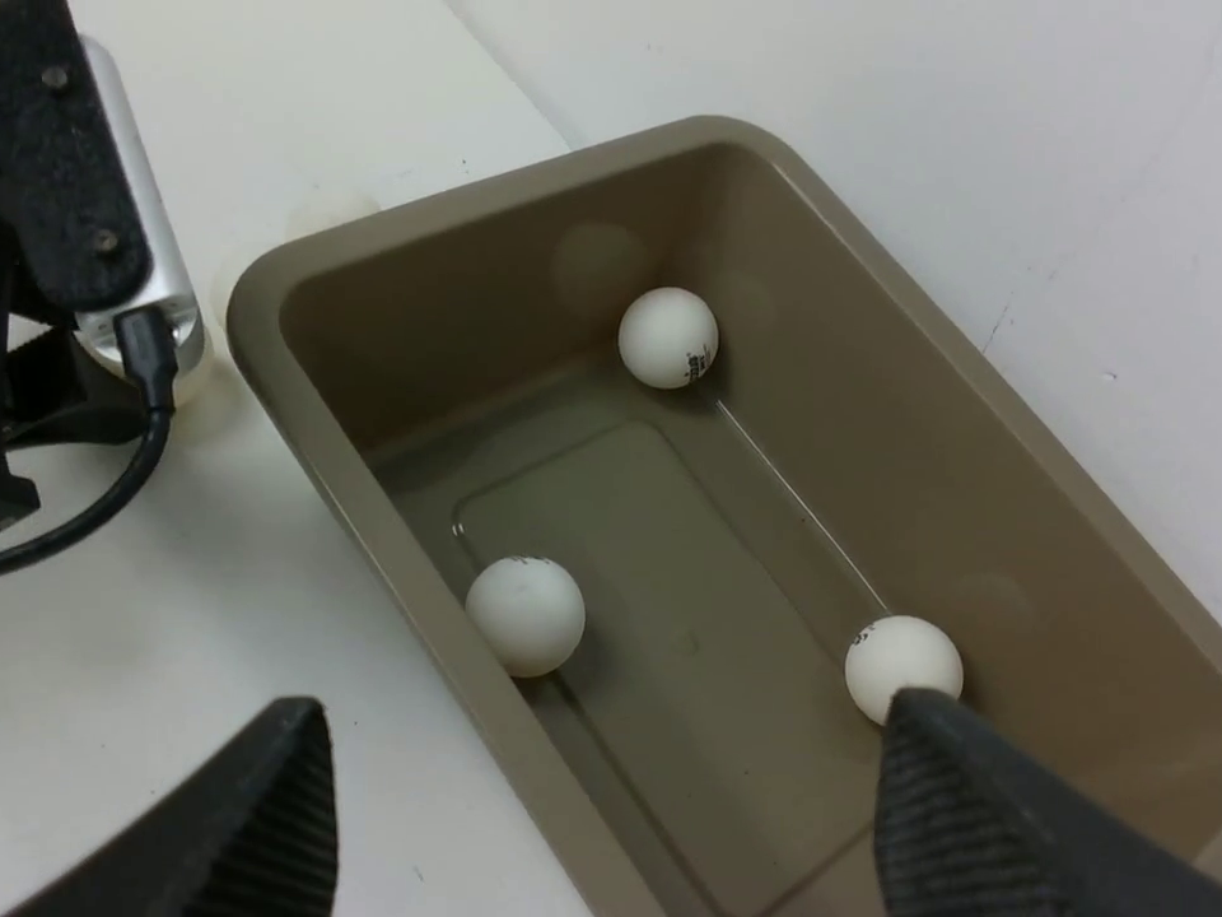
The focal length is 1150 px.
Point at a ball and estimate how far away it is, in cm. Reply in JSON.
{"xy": [523, 603], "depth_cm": 36.8}
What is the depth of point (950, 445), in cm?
40.5
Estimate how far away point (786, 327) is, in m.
0.44
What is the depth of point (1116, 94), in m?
0.35
